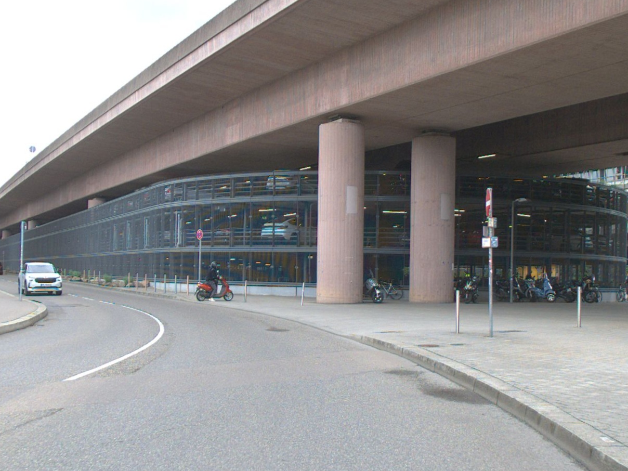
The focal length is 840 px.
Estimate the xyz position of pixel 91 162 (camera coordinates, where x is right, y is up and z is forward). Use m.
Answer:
(-19.34, 6.03, 72.59)

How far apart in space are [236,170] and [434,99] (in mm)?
24912

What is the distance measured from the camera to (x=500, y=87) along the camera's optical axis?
1184 inches

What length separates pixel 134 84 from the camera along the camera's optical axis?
160ft

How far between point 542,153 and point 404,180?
8101 millimetres

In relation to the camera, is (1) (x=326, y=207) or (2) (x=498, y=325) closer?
(2) (x=498, y=325)

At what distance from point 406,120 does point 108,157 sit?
38227mm

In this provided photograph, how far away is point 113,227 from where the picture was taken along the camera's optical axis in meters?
65.3

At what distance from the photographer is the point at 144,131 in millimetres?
56164

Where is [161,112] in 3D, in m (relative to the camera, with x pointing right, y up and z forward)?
(-9.05, 6.95, 49.75)

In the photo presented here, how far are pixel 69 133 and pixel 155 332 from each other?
1971 inches

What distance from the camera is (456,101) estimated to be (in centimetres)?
3247

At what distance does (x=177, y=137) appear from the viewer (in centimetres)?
5461

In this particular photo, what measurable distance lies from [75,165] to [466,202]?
43.2 meters

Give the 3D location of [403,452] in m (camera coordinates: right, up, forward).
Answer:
(0.75, -1.74, 7.04)

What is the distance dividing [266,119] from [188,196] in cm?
1443

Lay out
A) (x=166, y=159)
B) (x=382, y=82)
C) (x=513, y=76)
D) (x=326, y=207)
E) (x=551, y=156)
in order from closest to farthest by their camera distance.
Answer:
(x=513, y=76) < (x=382, y=82) < (x=326, y=207) < (x=551, y=156) < (x=166, y=159)

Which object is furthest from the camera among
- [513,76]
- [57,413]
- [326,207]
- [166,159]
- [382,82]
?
[166,159]

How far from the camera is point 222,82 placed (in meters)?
41.9

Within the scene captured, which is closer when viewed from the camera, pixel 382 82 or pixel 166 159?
pixel 382 82

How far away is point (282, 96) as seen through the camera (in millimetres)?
40066

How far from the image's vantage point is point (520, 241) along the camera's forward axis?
44874 mm

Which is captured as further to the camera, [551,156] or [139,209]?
[139,209]
